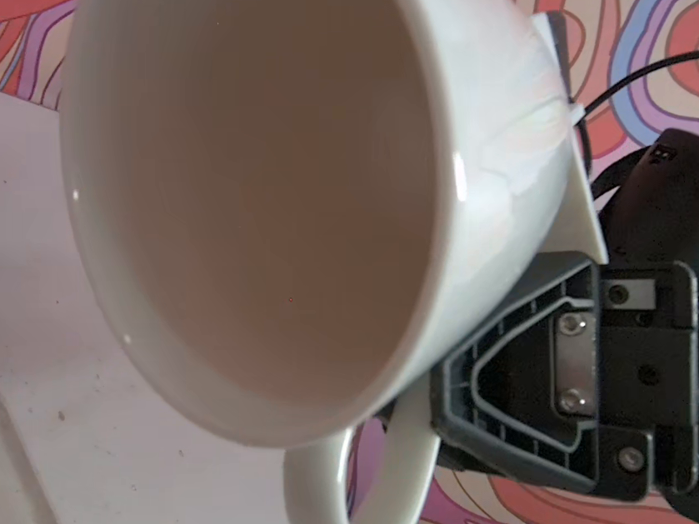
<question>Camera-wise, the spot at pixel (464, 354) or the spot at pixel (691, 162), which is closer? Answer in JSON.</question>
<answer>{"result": "spot at pixel (464, 354)"}</answer>
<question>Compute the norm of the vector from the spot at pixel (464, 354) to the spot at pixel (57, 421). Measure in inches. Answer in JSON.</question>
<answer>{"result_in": 13.9}</answer>
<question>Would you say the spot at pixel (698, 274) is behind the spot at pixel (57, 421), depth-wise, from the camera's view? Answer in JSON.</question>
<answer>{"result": false}</answer>
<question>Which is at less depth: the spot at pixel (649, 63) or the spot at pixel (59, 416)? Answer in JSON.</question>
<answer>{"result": "spot at pixel (59, 416)"}</answer>
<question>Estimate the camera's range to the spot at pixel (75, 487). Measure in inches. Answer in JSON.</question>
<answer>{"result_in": 14.3}</answer>
